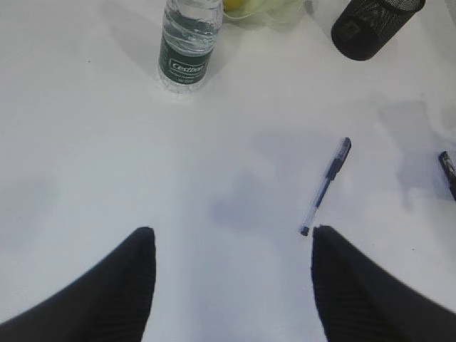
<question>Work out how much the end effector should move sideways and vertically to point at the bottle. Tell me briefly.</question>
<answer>Move 5 cm to the left and 6 cm up.</answer>
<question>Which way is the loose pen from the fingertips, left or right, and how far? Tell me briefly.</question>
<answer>Should be 12 cm to the right.</answer>
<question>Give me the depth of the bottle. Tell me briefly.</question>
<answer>Maybe 35 cm.</answer>
